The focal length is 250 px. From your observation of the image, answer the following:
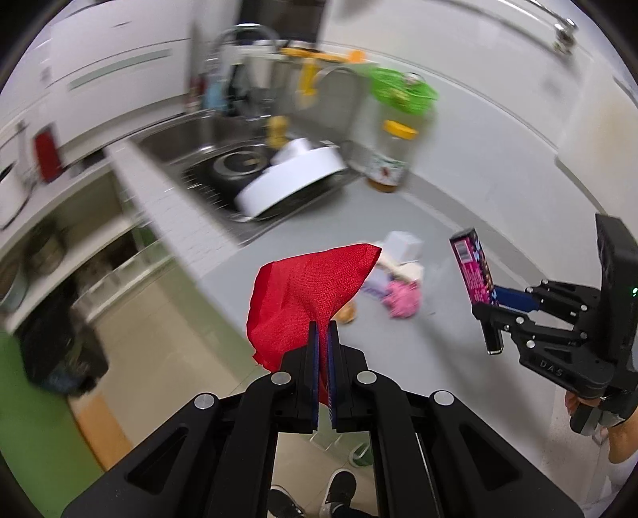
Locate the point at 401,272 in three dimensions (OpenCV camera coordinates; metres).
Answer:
(0.130, 0.005, 0.388)

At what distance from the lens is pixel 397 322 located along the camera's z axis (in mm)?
357

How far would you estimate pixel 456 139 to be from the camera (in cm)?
45.9

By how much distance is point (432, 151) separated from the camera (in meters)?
0.519

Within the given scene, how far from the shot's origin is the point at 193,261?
351 mm

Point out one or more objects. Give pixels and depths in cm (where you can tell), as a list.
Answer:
- crumpled pink paper ball (402,299): 34.1 cm
- white ribbed container (402,245): 38.3 cm
- green basket (402,90): 38.5 cm
- grey counter (434,224): 55.0 cm
- red cloth bag (307,291)
- yellow-lidded jar (393,159): 50.8 cm

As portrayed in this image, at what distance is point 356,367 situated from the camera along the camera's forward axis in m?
0.086

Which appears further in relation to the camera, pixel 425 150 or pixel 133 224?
pixel 133 224

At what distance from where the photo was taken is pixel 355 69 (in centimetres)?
39.0

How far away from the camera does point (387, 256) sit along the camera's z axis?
39.9 cm

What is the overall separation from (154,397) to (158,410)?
62 mm

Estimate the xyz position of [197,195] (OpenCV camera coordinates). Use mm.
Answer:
(-264, -157, 454)

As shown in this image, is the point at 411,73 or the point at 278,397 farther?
the point at 411,73

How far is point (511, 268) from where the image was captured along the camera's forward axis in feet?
1.693

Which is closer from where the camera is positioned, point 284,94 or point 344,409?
point 344,409

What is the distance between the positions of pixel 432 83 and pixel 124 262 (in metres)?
1.436

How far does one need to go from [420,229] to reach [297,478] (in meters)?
1.050

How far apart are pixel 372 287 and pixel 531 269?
1.603 feet
